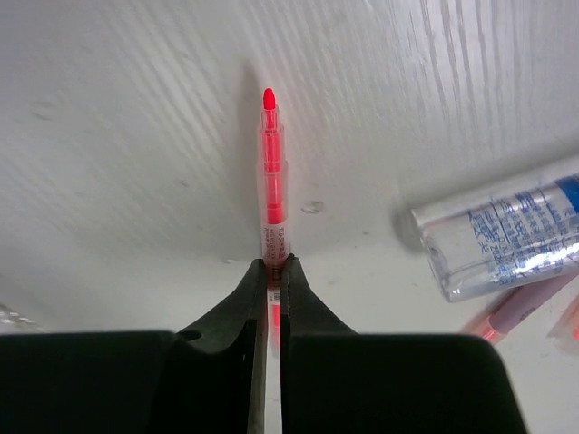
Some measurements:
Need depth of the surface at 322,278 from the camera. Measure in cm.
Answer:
17
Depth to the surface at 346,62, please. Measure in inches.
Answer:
4
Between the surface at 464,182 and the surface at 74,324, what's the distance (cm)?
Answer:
20
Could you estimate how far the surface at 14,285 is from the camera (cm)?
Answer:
17
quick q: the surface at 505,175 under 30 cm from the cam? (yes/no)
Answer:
yes
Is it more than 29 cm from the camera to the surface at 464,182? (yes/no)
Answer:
no
